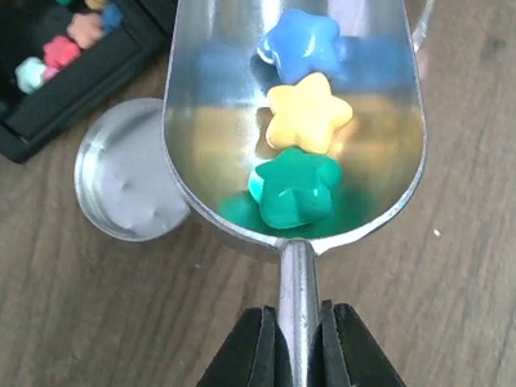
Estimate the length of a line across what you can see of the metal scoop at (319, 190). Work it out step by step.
Actual size ~ 4.7 cm
Edge pixels: (182, 190), (413, 190)
Apparent size = 413 - 182 = 231 px
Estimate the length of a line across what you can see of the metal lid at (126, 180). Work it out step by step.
Actual size ~ 8.6 cm
Edge pixels: (109, 110), (142, 241)
Apparent size = sqrt((142 - 109)**2 + (241 - 110)**2) = 135 px
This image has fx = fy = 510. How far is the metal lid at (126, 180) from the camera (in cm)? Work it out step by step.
Depth = focal length * actual size / apparent size = 510 * 8.6 / 135 = 32.5 cm
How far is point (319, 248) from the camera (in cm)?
9.6
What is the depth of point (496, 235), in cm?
26.6
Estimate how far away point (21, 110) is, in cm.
29.2
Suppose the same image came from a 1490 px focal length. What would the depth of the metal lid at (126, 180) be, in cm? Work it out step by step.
Depth = focal length * actual size / apparent size = 1490 * 8.6 / 135 = 94.9 cm
